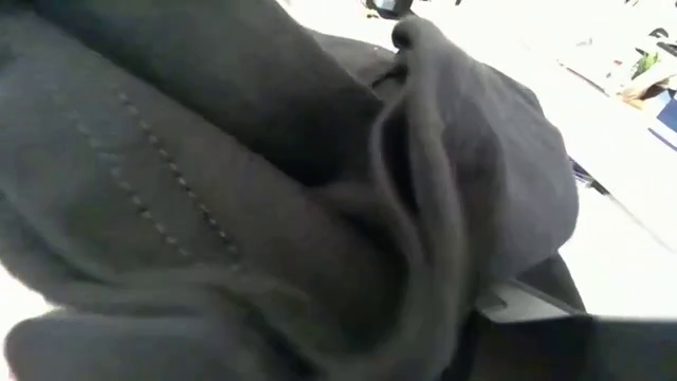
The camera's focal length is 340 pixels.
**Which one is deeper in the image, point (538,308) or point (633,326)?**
point (538,308)

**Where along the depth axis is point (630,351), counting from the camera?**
1.4 inches

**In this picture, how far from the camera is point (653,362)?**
1.4 inches

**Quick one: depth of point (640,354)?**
1.4 inches

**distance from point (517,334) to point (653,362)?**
0.6 inches

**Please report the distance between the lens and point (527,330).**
1.9 inches

